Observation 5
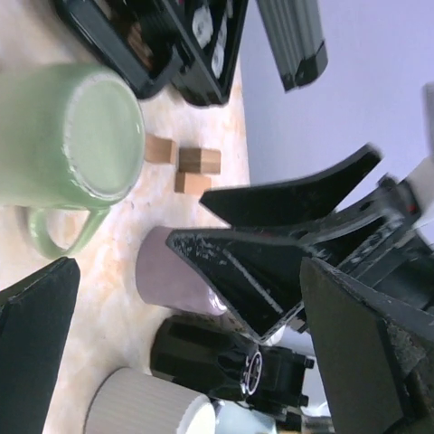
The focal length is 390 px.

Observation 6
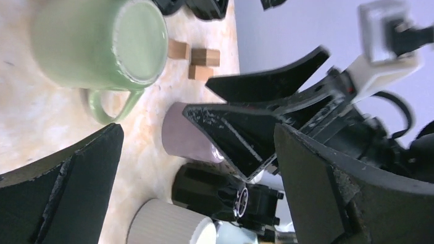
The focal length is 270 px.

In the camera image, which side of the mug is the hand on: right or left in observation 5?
right
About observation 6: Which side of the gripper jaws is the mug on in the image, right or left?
left
